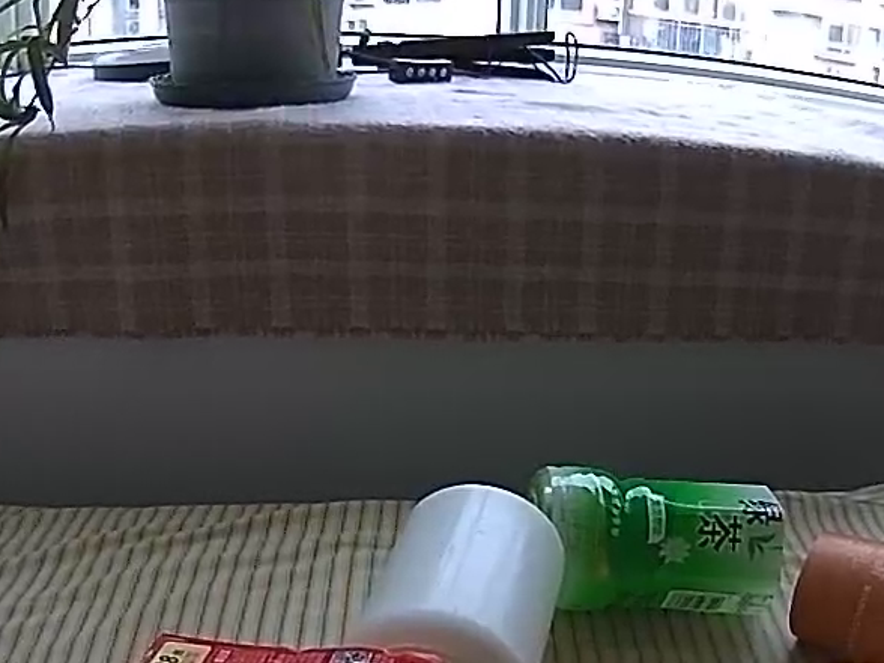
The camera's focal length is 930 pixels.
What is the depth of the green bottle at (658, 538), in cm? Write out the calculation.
Real span ≈ 5.8 cm
Edges: (658, 608), (659, 479)
Apparent span = √((659 − 658)² + (608 − 479)²) = 129 px
Depth = focal length × real span / apparent span = 930 × 5.8 / 129 = 41.8 cm
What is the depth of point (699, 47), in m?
1.223
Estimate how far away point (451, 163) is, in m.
0.525
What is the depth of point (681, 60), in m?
1.210
